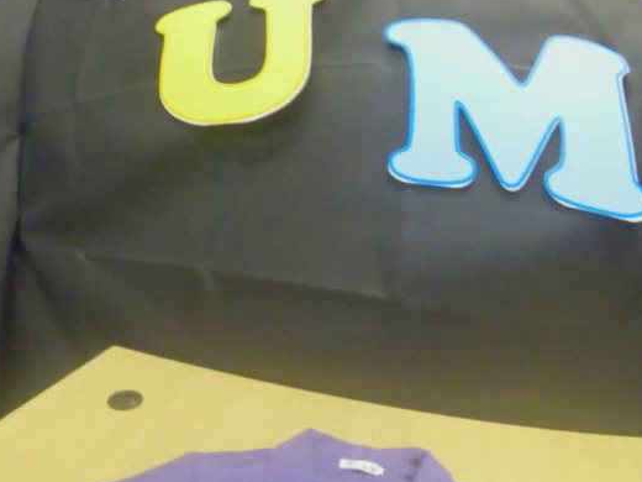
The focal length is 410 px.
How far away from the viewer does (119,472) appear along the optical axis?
329 mm

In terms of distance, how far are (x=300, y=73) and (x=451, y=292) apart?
0.404 metres

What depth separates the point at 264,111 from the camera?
564 millimetres

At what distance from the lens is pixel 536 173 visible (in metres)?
0.459

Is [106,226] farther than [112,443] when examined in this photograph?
Yes

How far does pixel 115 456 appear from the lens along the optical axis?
355 mm

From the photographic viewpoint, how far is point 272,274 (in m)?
0.591

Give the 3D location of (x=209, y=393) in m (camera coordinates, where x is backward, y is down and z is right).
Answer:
(-0.526, 0.253, -0.162)

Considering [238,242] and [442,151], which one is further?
[238,242]

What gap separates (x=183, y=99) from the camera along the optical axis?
60.5 cm

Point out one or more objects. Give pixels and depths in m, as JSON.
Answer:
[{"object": "collar", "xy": [361, 469], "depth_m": 0.384}]

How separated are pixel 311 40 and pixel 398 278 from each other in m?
0.426

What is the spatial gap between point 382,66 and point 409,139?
0.435 ft

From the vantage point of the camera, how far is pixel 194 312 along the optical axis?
641mm

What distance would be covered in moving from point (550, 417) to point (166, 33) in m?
0.953

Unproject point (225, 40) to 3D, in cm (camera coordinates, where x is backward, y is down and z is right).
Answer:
(-57.7, -39.4, -13.3)

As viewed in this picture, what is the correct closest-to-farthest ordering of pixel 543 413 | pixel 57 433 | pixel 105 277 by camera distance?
pixel 57 433
pixel 543 413
pixel 105 277

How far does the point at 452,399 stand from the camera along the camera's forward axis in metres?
0.518
